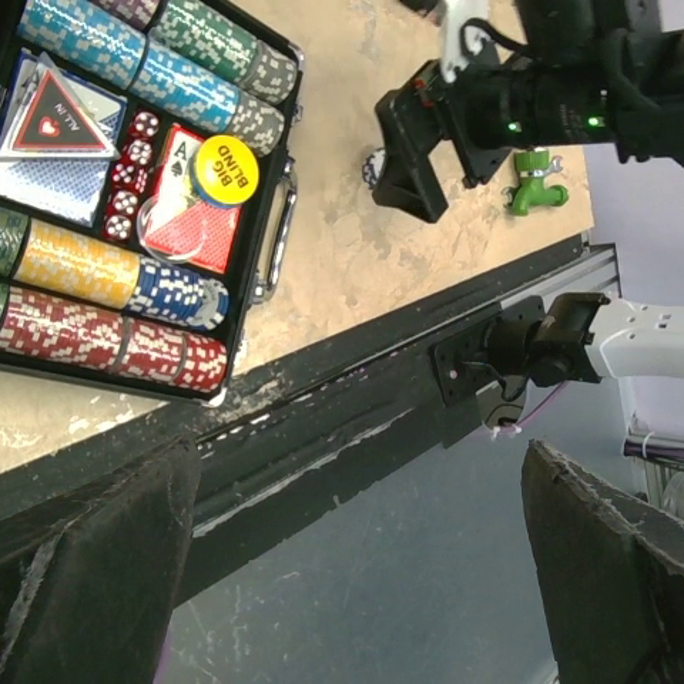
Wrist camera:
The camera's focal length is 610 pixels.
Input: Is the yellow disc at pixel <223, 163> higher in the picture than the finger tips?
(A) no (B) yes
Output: B
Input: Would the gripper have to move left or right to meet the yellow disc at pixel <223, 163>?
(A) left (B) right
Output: A
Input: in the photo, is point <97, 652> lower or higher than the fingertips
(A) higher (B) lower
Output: B
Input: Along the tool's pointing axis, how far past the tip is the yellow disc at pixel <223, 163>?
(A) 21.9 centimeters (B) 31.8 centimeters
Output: B
